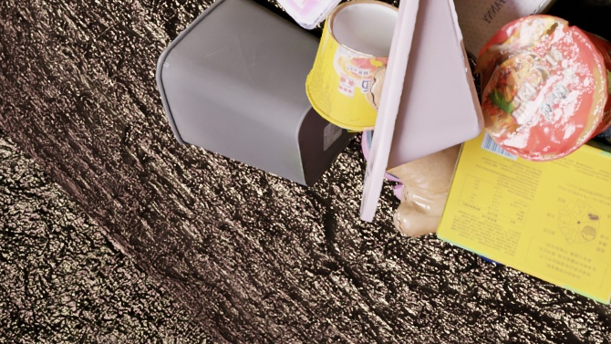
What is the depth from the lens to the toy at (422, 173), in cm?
101.0
